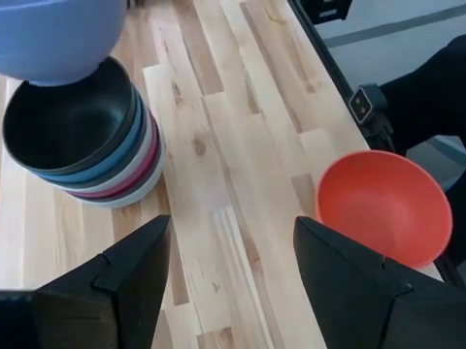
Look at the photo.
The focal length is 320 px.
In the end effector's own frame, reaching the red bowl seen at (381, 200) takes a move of 22.5 centimeters right, 12.1 centimeters down and 30.0 centimeters forward.
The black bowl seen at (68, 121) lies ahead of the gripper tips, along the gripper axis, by 28.5 centimeters.
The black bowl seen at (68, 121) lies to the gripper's left.
